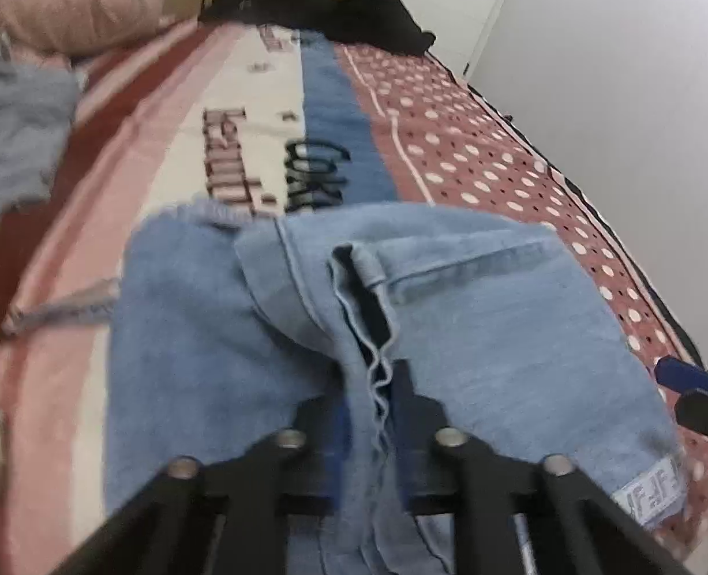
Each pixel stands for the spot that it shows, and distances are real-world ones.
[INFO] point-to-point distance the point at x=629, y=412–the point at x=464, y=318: 106 millimeters
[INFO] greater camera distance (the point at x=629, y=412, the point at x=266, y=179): the point at x=266, y=179
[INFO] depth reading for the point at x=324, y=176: 313 millimeters
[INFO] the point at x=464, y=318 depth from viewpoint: 156 millimeters
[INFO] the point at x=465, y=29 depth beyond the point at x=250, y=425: 1990 millimeters
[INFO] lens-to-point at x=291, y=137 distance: 349 millimeters
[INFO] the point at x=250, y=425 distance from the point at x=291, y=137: 313 millimeters
